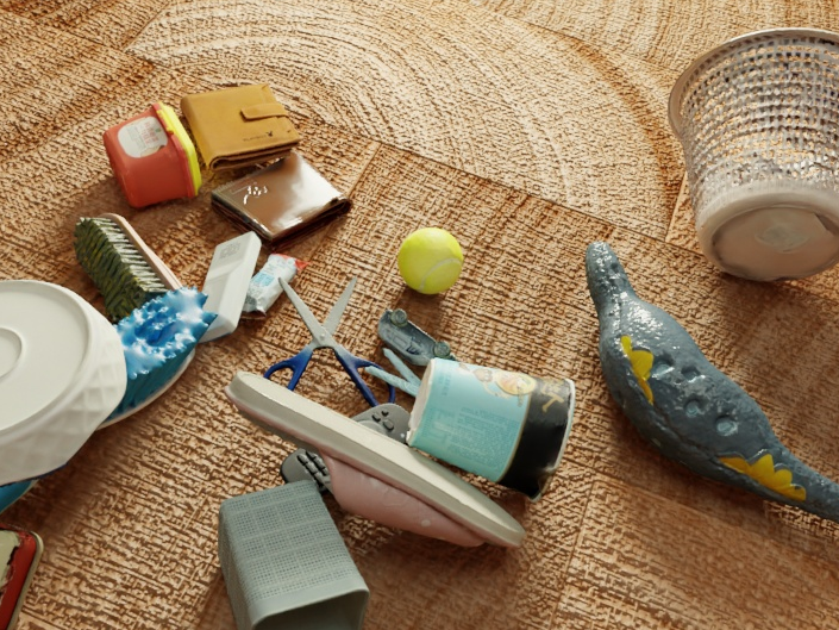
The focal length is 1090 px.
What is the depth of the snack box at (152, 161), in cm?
112.7
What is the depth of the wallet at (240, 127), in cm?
119.8
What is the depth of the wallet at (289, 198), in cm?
114.3
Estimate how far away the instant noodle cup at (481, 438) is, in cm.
92.5
